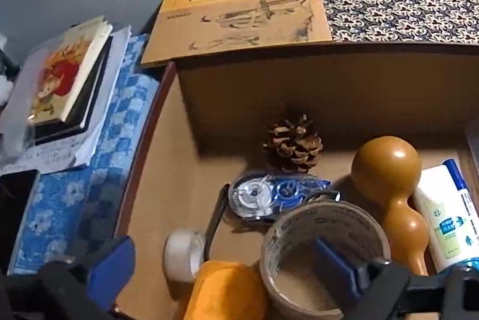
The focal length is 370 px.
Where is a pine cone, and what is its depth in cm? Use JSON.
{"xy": [292, 143], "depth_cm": 31.4}
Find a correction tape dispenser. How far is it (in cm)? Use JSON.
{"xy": [272, 194], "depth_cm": 31.1}
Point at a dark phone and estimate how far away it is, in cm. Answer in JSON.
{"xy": [7, 214], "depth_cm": 38.0}
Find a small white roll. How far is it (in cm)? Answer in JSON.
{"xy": [184, 254], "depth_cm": 26.4}
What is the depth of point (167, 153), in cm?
28.8
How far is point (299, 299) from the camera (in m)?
0.265
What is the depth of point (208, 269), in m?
0.271
